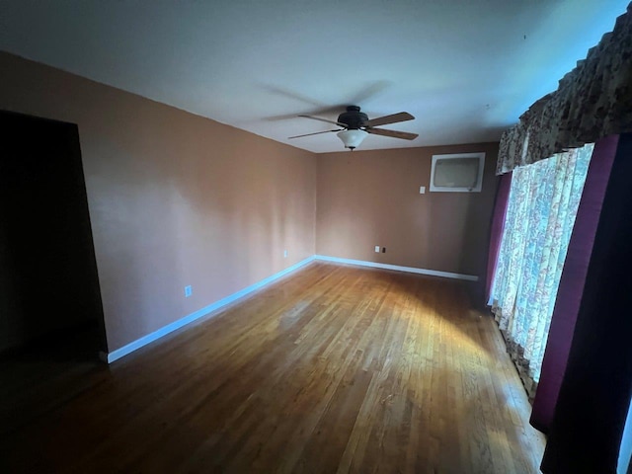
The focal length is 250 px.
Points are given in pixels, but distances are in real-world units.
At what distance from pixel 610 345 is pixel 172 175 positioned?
3260 millimetres

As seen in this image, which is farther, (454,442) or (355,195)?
(355,195)

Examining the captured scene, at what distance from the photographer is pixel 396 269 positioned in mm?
4941

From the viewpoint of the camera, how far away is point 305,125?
10.2ft

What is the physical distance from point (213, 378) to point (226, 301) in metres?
1.41

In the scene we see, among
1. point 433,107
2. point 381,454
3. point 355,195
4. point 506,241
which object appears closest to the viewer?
point 381,454

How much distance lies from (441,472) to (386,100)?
2.60 m

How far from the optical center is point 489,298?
336cm

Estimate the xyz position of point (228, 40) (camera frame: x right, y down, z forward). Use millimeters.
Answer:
(-477, -1070, 1382)

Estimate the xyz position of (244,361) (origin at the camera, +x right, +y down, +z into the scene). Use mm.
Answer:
(-641, 1118, 2266)

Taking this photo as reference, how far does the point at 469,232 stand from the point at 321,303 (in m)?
2.82

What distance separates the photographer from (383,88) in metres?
1.95

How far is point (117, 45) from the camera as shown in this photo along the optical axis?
145 cm

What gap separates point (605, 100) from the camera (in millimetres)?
1147

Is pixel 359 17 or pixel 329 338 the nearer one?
pixel 359 17

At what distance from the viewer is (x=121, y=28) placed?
128 centimetres

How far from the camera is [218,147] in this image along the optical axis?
3018 mm

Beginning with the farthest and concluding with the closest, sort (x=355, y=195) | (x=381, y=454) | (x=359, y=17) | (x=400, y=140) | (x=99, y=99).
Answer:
(x=355, y=195), (x=400, y=140), (x=99, y=99), (x=381, y=454), (x=359, y=17)

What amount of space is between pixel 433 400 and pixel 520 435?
51 centimetres

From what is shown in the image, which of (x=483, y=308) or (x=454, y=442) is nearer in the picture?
(x=454, y=442)

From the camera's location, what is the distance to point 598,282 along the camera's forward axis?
43.1 inches

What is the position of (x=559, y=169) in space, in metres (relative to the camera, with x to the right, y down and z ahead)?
(1.75, -0.49, 1.82)

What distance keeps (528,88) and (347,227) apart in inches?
143
